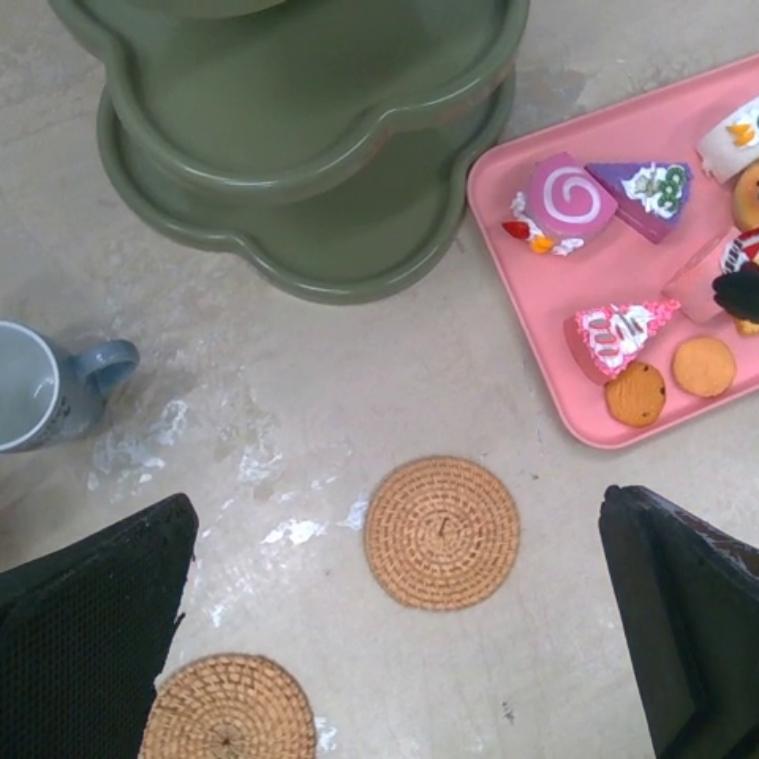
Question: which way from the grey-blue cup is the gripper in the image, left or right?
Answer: right

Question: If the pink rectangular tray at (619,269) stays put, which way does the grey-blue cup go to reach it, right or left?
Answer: right

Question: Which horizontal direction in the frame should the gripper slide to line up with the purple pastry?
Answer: right

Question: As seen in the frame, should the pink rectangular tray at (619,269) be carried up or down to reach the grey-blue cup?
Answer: down

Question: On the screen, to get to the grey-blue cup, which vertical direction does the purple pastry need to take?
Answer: down

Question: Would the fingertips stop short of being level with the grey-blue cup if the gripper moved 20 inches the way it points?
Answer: no

